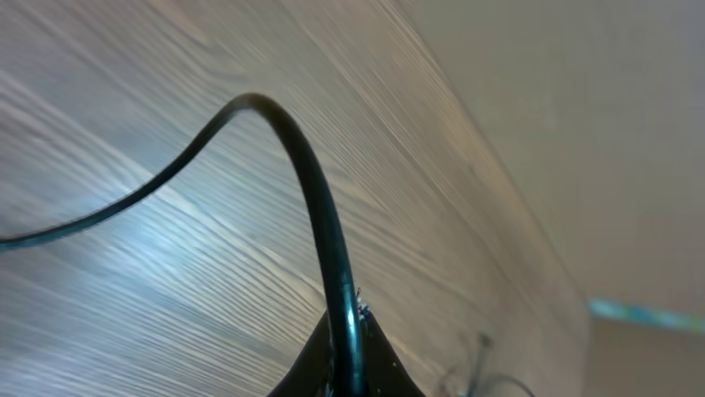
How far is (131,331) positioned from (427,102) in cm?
43.8

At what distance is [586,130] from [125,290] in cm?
60.9

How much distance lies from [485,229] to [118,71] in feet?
1.797

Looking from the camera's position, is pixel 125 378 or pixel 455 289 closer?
pixel 125 378

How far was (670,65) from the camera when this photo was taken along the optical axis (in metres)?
0.414

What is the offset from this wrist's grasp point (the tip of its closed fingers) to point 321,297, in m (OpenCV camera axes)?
(-0.033, 0.067, 0.275)

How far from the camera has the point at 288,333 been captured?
13.44 inches

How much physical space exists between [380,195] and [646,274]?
70.8 cm

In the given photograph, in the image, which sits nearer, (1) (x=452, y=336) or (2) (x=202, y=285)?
(2) (x=202, y=285)

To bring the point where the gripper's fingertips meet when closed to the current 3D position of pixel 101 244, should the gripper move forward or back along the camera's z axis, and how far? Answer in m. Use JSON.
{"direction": "forward", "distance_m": 0.151}

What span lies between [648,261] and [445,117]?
1.853ft

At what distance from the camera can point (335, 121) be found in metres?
0.393

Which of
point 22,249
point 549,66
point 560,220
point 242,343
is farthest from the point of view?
point 560,220

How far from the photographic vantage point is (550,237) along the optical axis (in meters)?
0.798

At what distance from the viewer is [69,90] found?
0.780 feet

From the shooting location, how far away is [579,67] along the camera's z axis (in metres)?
0.460

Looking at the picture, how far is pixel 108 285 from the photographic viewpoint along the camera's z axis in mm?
247

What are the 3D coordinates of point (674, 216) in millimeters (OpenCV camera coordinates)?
(545, 30, 601)

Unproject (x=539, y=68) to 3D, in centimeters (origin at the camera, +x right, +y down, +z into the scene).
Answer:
(25.2, -17.7, 48.3)

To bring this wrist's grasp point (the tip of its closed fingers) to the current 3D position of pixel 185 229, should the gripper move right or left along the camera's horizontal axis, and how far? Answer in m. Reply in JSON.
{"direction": "left", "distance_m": 0.133}

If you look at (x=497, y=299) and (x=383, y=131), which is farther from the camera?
(x=497, y=299)

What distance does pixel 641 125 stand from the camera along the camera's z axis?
0.491 meters

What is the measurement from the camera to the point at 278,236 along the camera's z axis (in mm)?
339

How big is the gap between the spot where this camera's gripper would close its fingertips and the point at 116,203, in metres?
0.232

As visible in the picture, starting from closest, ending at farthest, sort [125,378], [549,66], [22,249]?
[22,249] < [125,378] < [549,66]

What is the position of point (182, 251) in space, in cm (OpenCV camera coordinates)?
(-13.5, 4.2, 28.1)

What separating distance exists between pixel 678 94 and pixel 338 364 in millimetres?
571
